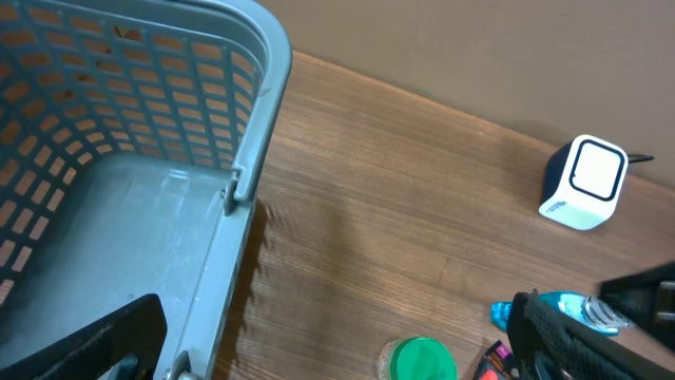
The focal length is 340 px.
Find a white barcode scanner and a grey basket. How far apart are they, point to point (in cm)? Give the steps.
White barcode scanner: at (586, 167), depth: about 51.0 cm
Grey basket: at (143, 79), depth: about 33.5 cm
Difference across the image: about 57.1 cm
Depth difference = 51.0 - 33.5 = 17.5 cm
Straight-line distance = sqrt(difference across the image^2 + depth difference^2) = sqrt(57.1^2 + 17.5^2) = 59.7 cm
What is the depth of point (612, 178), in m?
0.508
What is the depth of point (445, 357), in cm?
35.9
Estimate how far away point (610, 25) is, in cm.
43.5
